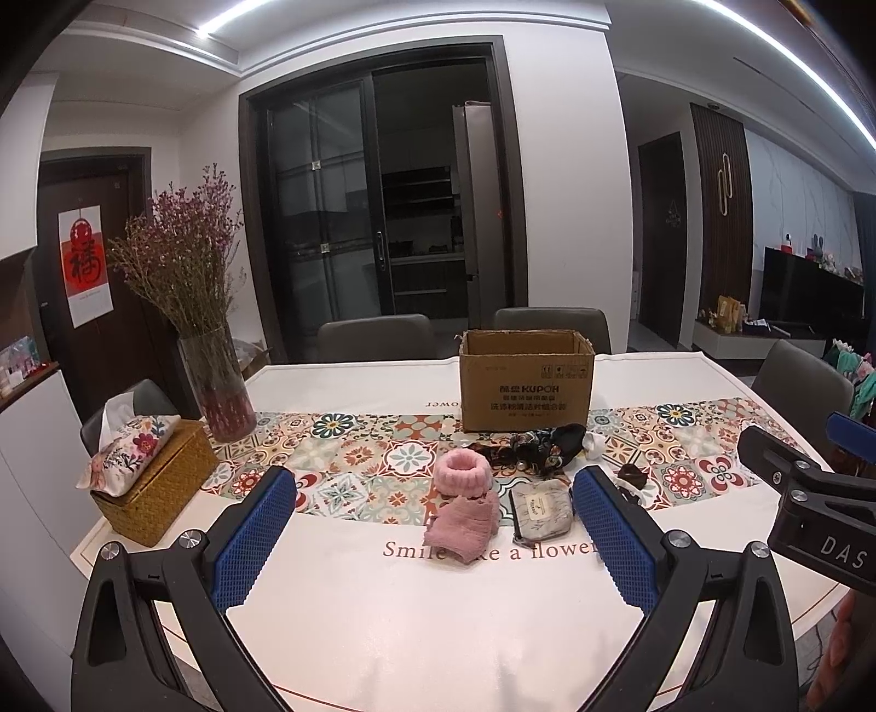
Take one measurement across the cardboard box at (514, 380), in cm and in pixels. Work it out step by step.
Real size ≈ 22.8 cm
Edges: (460, 381), (592, 379)
Size in the image = sqrt((592 - 460)^2 + (381 - 379)^2) = 132 px
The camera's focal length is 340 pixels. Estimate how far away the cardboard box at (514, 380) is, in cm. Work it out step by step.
Depth = focal length * real size / size in the image = 340 * 22.8 / 132 = 58.7 cm
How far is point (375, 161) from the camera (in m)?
1.52
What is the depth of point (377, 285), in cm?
181.1
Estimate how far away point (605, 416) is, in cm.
61.3
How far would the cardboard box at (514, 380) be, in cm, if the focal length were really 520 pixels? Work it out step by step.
Depth = focal length * real size / size in the image = 520 * 22.8 / 132 = 89.8 cm
